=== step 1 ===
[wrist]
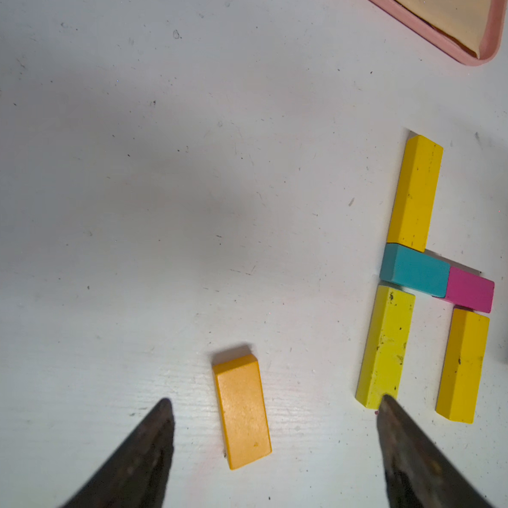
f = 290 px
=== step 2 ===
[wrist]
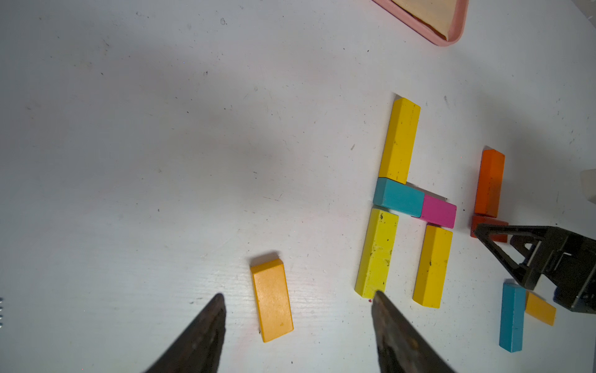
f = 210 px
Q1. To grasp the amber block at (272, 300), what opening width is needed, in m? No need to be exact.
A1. Approximately 0.03 meters.

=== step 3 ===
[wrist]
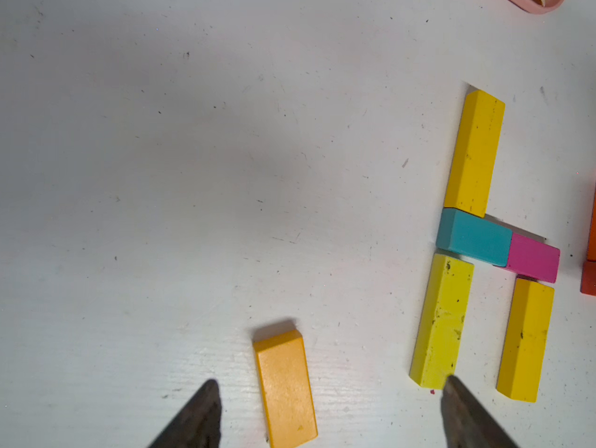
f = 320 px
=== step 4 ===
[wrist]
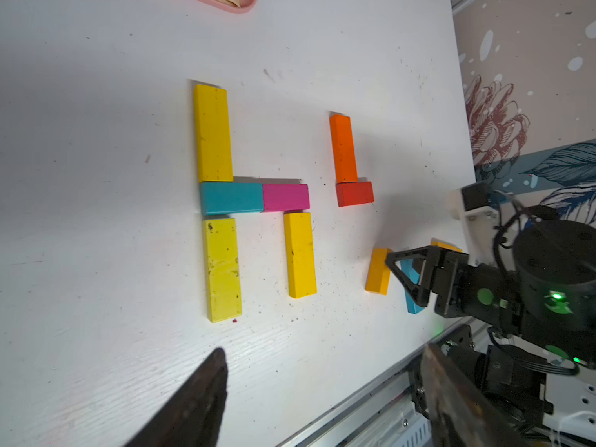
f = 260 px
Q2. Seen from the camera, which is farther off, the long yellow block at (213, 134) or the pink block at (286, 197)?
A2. The pink block.

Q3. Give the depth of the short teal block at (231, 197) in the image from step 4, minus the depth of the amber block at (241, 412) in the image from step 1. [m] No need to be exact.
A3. 0.07 meters.

